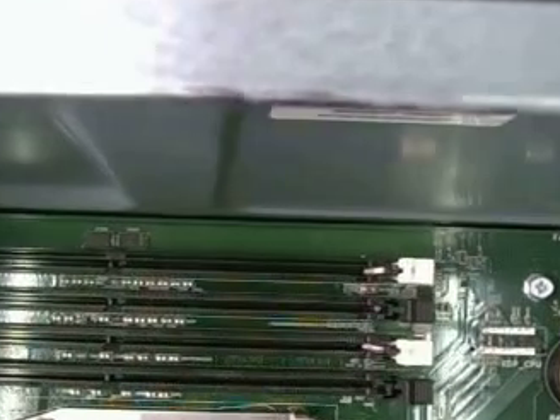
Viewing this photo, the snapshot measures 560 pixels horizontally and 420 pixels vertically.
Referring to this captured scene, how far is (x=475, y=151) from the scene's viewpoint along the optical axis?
0.366ft

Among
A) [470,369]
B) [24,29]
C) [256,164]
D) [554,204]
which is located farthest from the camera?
[470,369]

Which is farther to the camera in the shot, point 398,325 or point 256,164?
point 398,325

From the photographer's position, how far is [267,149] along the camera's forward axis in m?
0.109

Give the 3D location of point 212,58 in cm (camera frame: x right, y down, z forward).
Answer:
(-0.4, -0.9, 4.0)

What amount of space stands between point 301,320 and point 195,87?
0.495ft

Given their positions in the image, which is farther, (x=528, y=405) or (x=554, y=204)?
(x=528, y=405)

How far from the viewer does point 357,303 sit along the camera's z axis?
0.613ft

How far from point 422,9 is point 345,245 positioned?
150mm

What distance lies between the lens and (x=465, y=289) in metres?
0.194

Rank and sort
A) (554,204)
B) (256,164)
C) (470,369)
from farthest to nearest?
(470,369) → (554,204) → (256,164)

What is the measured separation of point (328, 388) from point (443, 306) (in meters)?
0.040

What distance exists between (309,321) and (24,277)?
8.0 centimetres

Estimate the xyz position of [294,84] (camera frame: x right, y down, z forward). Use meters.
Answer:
(0.001, -0.007, 0.041)

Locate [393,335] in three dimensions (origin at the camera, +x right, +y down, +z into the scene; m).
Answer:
(0.029, 0.033, 0.178)

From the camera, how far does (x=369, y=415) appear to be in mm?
187

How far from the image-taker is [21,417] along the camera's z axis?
0.577 ft

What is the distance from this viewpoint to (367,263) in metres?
0.188

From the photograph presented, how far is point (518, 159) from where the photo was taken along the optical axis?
0.118 meters

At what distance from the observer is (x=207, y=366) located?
7.17 inches

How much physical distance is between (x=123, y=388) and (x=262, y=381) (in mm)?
38

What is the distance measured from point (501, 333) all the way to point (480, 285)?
15mm

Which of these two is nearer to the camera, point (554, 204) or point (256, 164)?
point (256, 164)
